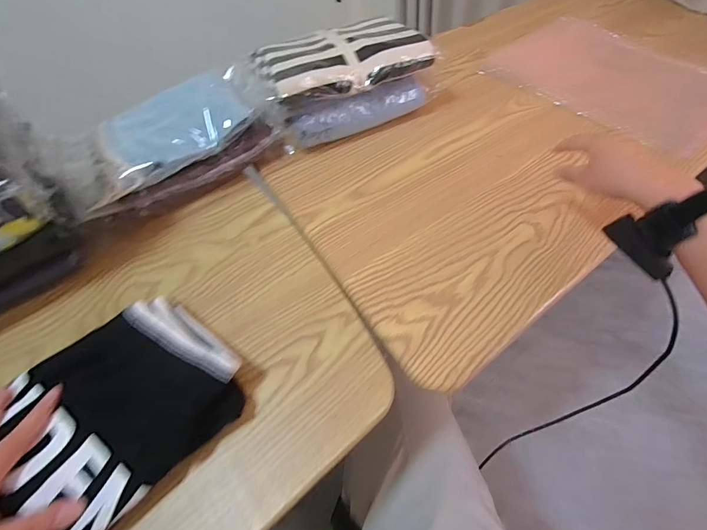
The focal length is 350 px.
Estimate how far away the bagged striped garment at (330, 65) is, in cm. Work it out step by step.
Endpoints: (261, 89), (434, 45)
Actual size ≈ 27.7 cm
Apparent size = √((434 - 261)² + (89 - 45)²) = 179 px
Depth = focal length · actual size / apparent size = 350 · 27.7 / 179 = 54.2 cm
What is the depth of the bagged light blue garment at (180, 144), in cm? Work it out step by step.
Endpoints: (102, 169), (264, 84)
Actual size ≈ 25.4 cm
Apparent size = √((264 - 102)² + (169 - 84)²) = 183 px
Depth = focal length · actual size / apparent size = 350 · 25.4 / 183 = 48.6 cm
